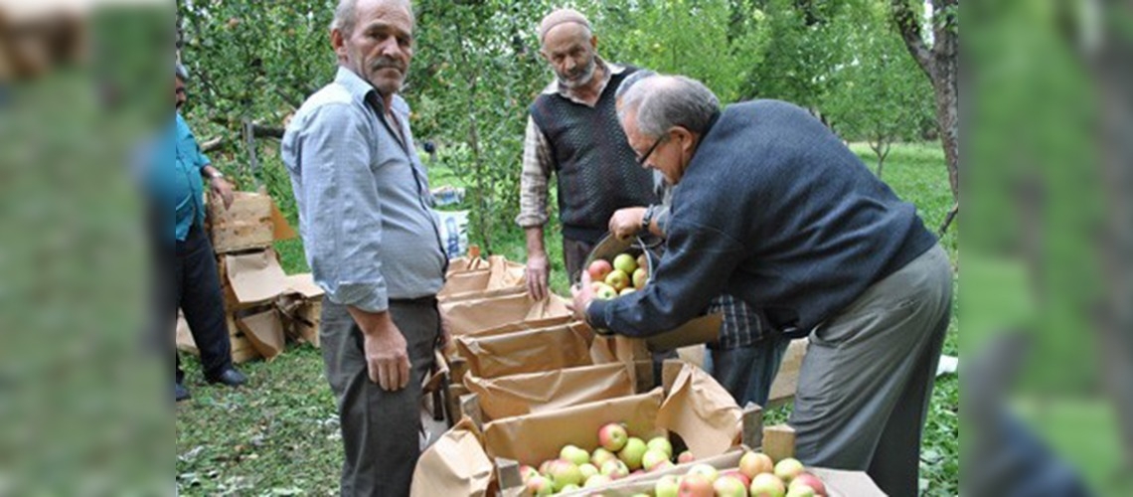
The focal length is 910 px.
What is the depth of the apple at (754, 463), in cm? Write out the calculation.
Opposite edges: (738, 465), (773, 465)
Physical span ≈ 7.8 cm
Apparent span = 773 - 738 = 35 px
Distance from the camera = focal length · physical span / apparent span = 910 · 7.8 / 35 = 202.8 cm
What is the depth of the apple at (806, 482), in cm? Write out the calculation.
Opposite edges: (788, 488), (825, 488)
Physical span ≈ 8.1 cm
Apparent span = 825 - 788 = 37 px
Distance from the camera = focal length · physical span / apparent span = 910 · 8.1 / 37 = 199.2 cm
